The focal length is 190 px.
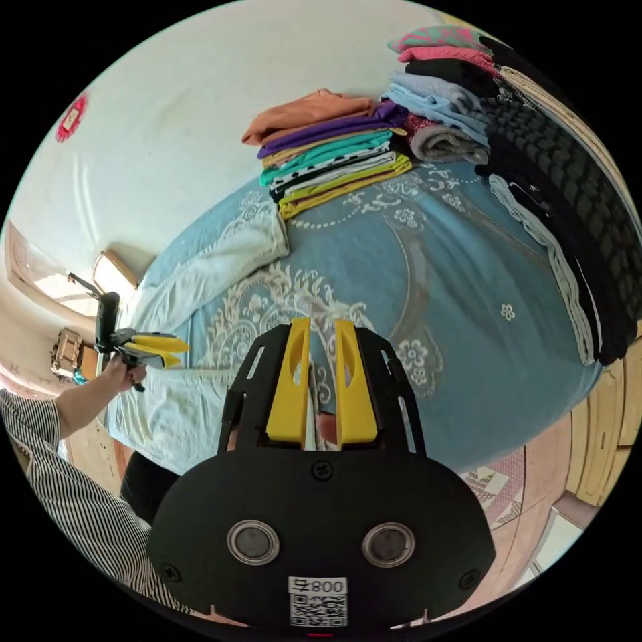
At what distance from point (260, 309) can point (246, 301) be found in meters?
0.058

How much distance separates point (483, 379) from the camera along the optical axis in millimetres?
211

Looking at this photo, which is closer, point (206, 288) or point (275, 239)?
point (275, 239)

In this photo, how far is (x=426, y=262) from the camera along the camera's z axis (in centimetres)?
30.6

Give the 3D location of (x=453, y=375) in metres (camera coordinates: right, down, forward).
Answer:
(0.195, 0.072, 0.233)

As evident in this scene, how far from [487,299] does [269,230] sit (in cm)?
55.7

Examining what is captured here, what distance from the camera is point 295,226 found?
473 millimetres

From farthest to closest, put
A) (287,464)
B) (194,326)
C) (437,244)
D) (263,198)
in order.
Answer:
1. (263,198)
2. (194,326)
3. (437,244)
4. (287,464)

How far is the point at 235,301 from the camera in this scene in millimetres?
459

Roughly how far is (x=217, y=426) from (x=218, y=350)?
0.182 m

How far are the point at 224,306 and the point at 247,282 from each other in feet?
0.307

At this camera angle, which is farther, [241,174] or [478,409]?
[241,174]

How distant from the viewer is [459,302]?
261 millimetres

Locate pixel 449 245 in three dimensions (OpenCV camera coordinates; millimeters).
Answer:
(248, -155, 296)

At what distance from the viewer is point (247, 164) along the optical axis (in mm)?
672

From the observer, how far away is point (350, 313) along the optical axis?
1.082 ft

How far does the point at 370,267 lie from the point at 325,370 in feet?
0.689

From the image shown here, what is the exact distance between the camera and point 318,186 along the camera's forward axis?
442 mm

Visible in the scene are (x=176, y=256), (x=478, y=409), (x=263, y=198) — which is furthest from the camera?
(x=176, y=256)

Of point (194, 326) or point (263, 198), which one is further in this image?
point (263, 198)

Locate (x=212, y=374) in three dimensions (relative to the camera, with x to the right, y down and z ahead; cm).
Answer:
(-25.7, 11.4, 39.9)

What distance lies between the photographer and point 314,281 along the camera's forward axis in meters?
0.383

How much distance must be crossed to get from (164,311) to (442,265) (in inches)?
37.95
